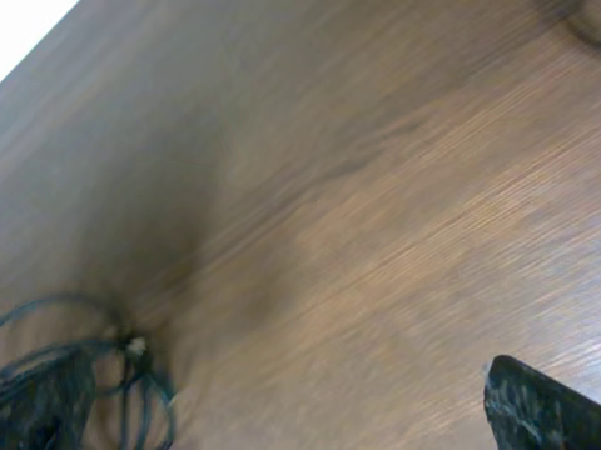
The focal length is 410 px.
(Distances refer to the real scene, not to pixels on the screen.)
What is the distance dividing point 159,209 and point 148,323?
0.11m

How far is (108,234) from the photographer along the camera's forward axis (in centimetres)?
41.3

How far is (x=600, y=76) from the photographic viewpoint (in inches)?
10.63

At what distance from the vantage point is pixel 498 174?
28.2 cm

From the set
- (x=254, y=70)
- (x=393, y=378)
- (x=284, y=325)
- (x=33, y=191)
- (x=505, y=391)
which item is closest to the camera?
(x=505, y=391)

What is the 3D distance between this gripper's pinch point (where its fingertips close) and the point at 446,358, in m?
0.21

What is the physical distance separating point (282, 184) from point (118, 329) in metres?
0.21

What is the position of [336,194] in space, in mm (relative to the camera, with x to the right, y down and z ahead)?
(28, -24, 325)

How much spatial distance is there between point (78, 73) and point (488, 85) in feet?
1.51

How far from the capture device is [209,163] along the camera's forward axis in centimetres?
38.1

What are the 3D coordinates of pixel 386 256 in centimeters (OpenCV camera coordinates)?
(6.3, 2.3, 30.0)

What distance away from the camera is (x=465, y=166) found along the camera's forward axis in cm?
29.2

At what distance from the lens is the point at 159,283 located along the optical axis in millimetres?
374

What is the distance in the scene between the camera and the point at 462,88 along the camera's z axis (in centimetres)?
30.4

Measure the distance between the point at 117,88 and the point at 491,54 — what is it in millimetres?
383

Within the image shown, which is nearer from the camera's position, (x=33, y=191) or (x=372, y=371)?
(x=372, y=371)

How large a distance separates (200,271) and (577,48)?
33.3cm

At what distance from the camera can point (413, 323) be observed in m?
0.28

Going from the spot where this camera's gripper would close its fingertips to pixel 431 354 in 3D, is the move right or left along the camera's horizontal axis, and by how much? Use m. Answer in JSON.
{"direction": "right", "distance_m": 0.090}

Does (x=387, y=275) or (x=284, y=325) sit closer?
(x=387, y=275)

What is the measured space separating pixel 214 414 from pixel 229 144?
234 mm

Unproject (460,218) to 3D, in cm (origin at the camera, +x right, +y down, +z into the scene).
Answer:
(11.1, -0.5, 28.6)

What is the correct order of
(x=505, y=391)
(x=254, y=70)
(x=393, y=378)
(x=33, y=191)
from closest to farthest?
(x=505, y=391) < (x=393, y=378) < (x=254, y=70) < (x=33, y=191)

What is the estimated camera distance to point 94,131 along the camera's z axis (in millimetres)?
455

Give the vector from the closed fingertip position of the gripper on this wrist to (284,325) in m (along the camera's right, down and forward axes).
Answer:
(-0.010, 0.044, 0.224)

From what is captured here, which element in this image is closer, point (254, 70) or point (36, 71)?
point (254, 70)

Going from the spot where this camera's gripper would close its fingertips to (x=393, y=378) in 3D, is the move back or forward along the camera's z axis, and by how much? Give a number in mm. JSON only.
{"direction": "forward", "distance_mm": 186}
